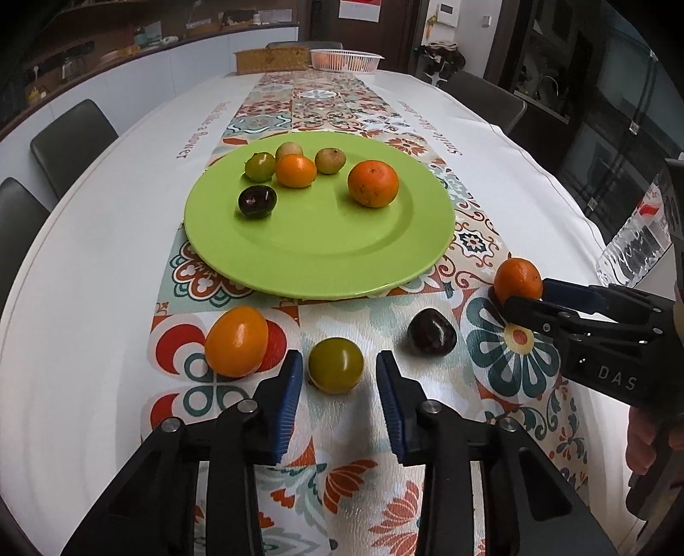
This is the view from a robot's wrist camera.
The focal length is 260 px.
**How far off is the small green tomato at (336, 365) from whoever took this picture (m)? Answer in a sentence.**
Looking through the camera, the small green tomato at (336, 365) is about 0.115 m away.

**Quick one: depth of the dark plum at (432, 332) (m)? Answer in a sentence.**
The scene depth at the dark plum at (432, 332) is 0.130 m.

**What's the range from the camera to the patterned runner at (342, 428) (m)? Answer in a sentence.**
The distance from the camera to the patterned runner at (342, 428) is 0.119 m.

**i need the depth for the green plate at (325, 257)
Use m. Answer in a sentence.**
In this image, the depth of the green plate at (325, 257) is roughly 0.167 m.

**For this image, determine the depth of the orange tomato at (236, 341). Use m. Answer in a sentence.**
The orange tomato at (236, 341) lies at roughly 0.114 m from the camera.

